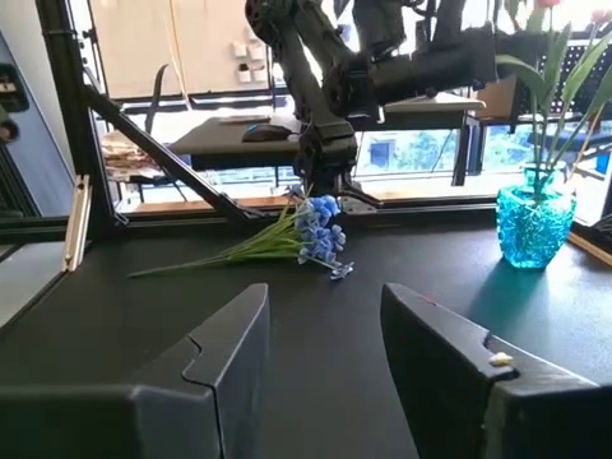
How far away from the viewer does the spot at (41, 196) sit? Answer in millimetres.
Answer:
about 2664 mm
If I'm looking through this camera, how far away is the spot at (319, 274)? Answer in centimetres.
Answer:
about 52.3 cm
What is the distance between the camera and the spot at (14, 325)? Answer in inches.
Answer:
about 17.3 in
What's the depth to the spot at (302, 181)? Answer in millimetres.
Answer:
about 662 mm
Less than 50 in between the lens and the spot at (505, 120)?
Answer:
nope
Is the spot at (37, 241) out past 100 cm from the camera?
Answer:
nope
